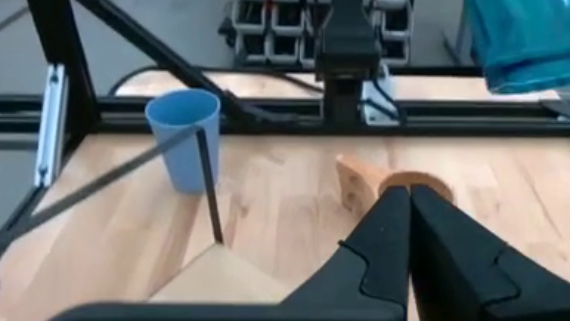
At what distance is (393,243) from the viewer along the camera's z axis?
0.242 feet

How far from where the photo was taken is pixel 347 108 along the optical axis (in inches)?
26.31

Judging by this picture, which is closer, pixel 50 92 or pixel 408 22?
pixel 50 92

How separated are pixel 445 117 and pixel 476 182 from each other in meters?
0.134

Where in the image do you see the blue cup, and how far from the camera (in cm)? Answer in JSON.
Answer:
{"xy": [186, 167], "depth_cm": 57.5}

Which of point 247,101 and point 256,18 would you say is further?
point 256,18

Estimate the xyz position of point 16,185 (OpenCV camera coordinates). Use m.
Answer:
(-0.964, 0.084, 1.920)

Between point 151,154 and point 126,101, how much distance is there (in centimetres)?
39.6

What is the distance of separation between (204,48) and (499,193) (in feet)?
7.644

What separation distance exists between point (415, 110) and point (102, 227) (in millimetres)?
441

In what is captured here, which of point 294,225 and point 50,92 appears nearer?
point 294,225

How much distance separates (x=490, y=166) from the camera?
616mm

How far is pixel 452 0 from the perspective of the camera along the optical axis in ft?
10.952

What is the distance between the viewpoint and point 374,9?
208.4cm

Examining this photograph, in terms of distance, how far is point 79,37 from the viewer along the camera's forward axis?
2.085ft

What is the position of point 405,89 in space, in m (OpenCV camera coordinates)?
(0.200, -0.117, 0.766)

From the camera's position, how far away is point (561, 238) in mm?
513

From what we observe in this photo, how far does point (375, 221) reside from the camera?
83mm
